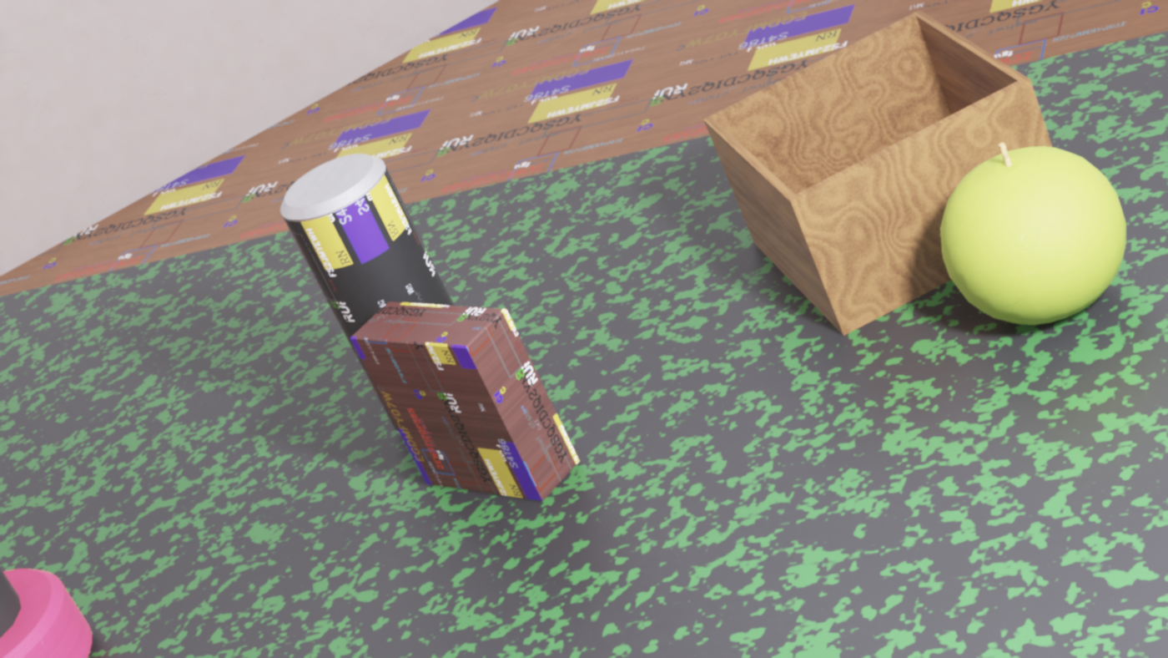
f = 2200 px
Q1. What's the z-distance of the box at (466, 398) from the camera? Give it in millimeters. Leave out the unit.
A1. 958

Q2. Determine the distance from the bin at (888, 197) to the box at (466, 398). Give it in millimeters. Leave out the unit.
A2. 206

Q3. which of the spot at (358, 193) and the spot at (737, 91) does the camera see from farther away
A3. spot at (737, 91)

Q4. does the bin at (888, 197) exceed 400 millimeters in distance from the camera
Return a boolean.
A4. True

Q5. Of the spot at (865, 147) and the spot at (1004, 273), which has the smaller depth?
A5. spot at (1004, 273)

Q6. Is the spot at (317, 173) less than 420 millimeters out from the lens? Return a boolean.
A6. False

